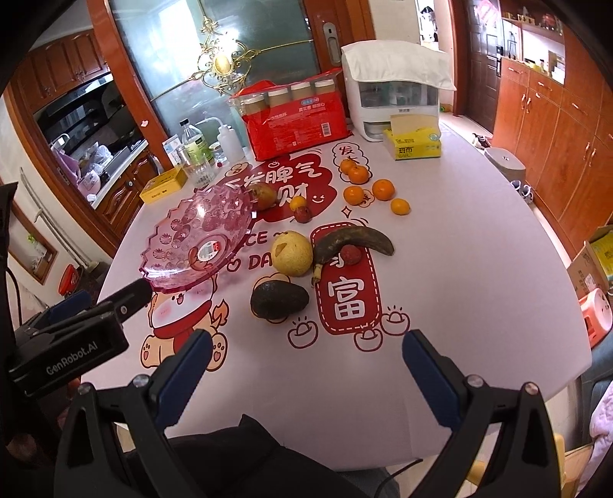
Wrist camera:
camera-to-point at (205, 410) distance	28 cm
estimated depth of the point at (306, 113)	55 cm
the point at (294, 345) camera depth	32 cm
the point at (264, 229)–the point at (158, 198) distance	52 cm
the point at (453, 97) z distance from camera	213 cm
